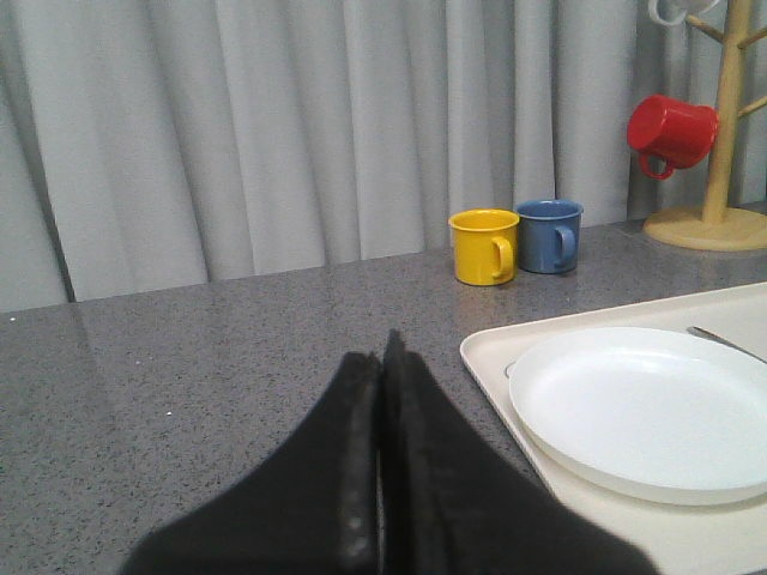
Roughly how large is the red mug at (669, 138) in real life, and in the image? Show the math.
True size ≈ 10.2 cm
Edge pixels: (660, 178), (679, 100)
Size in the image = √((679 − 660)² + (178 − 100)²) = 80 px
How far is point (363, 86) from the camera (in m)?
0.70
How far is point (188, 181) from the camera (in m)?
0.70
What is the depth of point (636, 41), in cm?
75.6
